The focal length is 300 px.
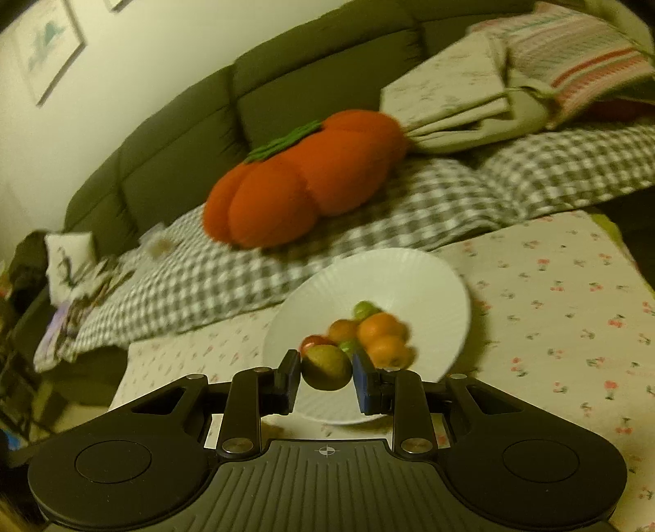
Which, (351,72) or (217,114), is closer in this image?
(351,72)

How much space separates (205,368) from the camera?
1.298 ft

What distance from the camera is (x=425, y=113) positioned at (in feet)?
1.528

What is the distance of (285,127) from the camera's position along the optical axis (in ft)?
2.595

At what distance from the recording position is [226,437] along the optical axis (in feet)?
0.197

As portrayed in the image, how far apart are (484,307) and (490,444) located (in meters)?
0.257

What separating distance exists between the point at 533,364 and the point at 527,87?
16.95 inches

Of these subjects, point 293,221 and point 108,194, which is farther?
point 108,194

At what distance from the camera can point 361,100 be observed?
0.698 metres

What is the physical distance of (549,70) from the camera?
0.314 m

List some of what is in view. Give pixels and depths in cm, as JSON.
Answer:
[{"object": "plate", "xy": [393, 274], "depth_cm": 33.6}]

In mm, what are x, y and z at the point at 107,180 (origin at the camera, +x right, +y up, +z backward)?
(-934, 434, -989)

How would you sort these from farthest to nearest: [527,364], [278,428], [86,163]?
[86,163] → [278,428] → [527,364]

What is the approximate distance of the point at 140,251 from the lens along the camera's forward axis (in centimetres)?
91.6

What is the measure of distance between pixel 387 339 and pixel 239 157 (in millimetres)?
817

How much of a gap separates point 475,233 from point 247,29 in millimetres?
1046

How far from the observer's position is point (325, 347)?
0.452 feet

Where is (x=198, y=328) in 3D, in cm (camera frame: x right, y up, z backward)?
(-21.6, -7.5, -47.4)
